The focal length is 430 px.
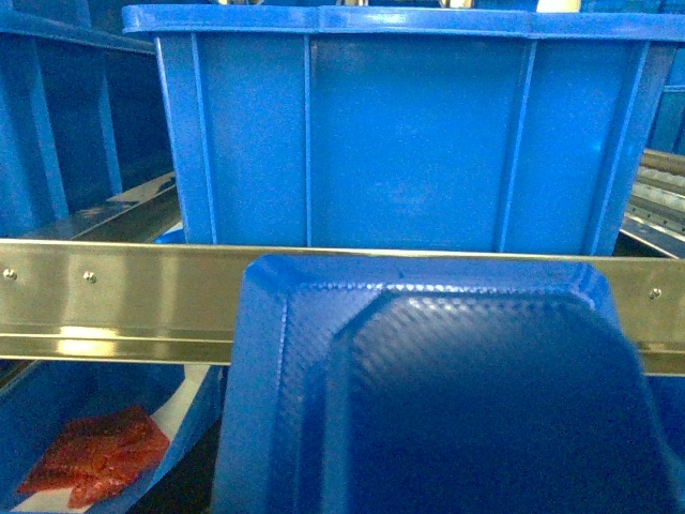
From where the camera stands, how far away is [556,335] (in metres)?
0.069

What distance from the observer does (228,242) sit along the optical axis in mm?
307

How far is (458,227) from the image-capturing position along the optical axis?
11.93 inches

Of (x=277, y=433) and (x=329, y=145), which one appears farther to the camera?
(x=329, y=145)

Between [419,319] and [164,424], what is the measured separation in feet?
3.060

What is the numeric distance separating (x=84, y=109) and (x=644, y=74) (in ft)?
1.432

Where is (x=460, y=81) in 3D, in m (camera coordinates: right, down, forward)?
(0.068, -0.115, 0.267)

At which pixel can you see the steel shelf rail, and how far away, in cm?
(119, 301), 31.2 cm

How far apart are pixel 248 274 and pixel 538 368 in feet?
0.183

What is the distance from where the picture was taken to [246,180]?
0.290 m

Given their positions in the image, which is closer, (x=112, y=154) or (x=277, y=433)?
(x=277, y=433)

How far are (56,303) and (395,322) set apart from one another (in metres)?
0.322

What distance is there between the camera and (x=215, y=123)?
277 millimetres

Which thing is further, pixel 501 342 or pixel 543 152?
pixel 543 152

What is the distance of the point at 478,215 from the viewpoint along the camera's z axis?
30.0cm

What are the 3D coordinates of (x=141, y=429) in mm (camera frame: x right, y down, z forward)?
(-404, 314, 835)

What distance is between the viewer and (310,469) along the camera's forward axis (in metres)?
0.067

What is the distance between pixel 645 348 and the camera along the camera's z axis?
0.315m
